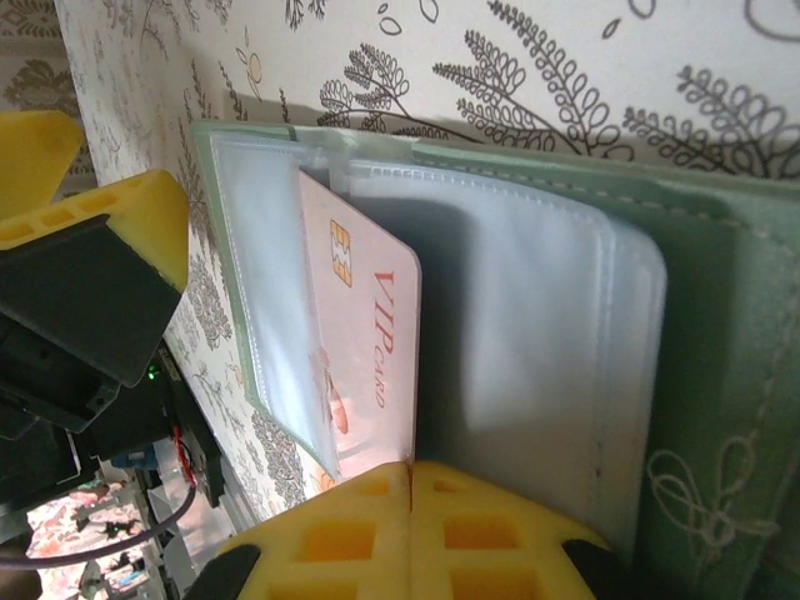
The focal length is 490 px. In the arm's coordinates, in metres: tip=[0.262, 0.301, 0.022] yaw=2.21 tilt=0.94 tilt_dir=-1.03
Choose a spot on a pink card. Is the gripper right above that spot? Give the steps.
Pink card: pixel (369, 339)
Spot straight below the gripper: (436, 471)
Gap right in the image ≈ -0.014 m
Gap up in the image ≈ 0.025 m
Image right, in the arm's axes = (cos(yaw), sin(yaw)) = (cos(2.21), sin(2.21)) = (-0.597, 0.803)
Image up, in the arm's axes = (-sin(yaw), cos(yaw)) = (-0.803, -0.597)
Move = gap right × image right + gap up × image up = -0.014 × (-0.597, 0.803) + 0.025 × (-0.803, -0.597) = (-0.012, -0.026) m
Target = tip + move = (0.262, 0.301) + (-0.012, -0.026) = (0.250, 0.275) m
Length of the move = √((-0.012)² + (-0.026)²) = 0.029 m
Lined up (within 0.02 m)? 0.029 ≥ 0.02, so no
